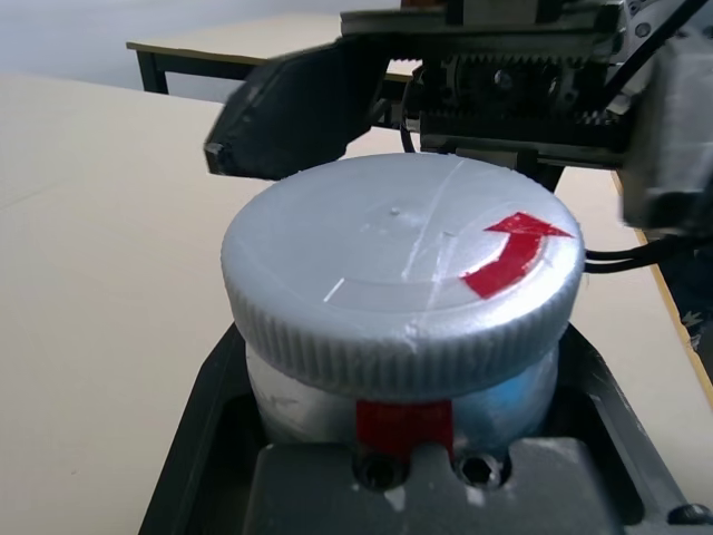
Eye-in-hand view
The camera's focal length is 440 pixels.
Is the breadth of the grey cap at (392, 278) smaller than 0.04 meters? Answer yes or no. Answer: no
What's the distance from my viewpoint to the grey cap at (392, 278) in metres? Tell me briefly. Answer: Around 0.066 meters.
